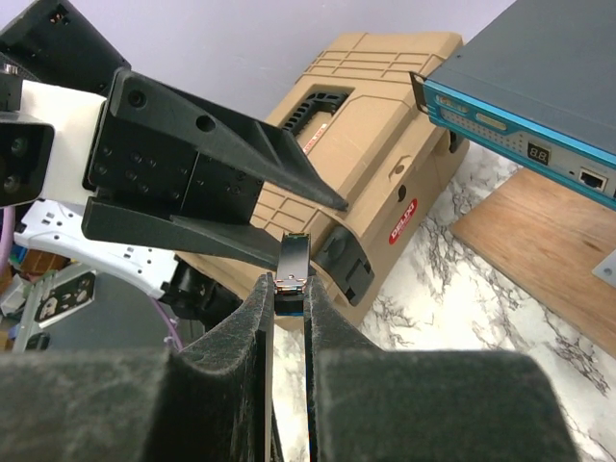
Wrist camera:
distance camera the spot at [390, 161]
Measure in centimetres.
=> 44.5 cm
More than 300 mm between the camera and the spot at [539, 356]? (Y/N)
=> Y
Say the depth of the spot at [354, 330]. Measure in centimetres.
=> 9.0 cm
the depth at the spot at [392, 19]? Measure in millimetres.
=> 651 mm
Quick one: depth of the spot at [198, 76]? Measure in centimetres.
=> 64.0 cm
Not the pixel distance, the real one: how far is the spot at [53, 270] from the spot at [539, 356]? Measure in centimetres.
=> 107.3 cm
